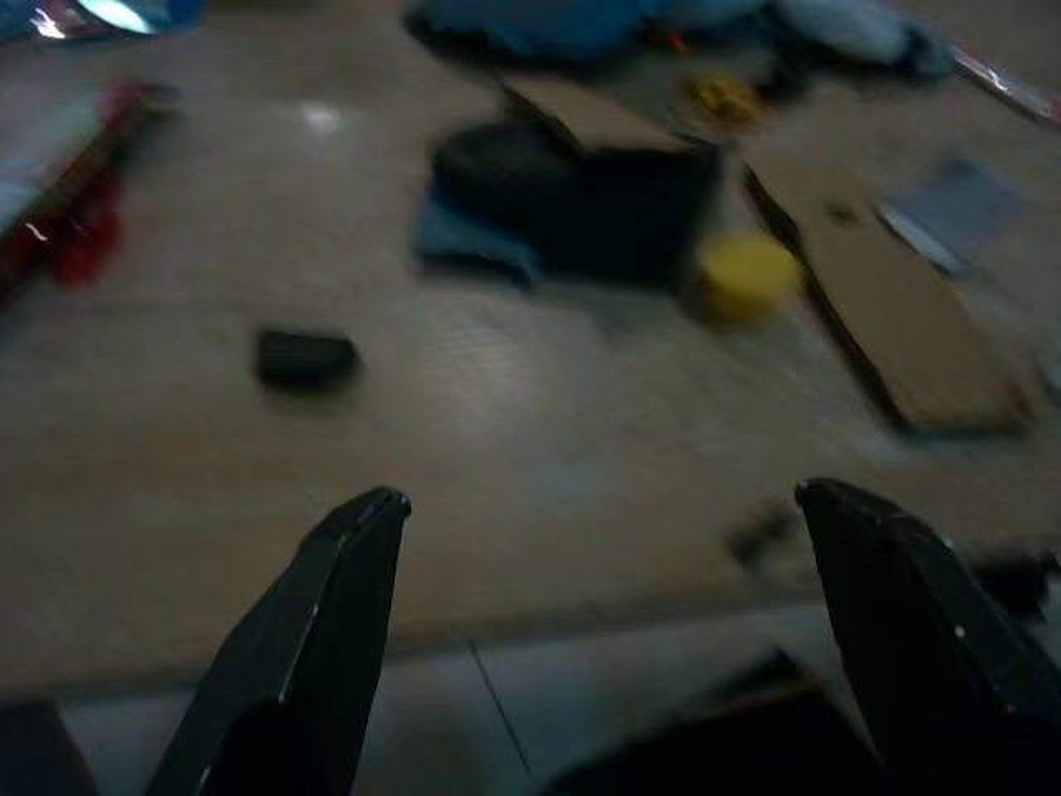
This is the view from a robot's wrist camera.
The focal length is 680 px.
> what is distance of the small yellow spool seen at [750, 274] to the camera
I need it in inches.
around 9.3 in
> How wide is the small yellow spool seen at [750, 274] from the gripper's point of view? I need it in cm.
around 3.4 cm
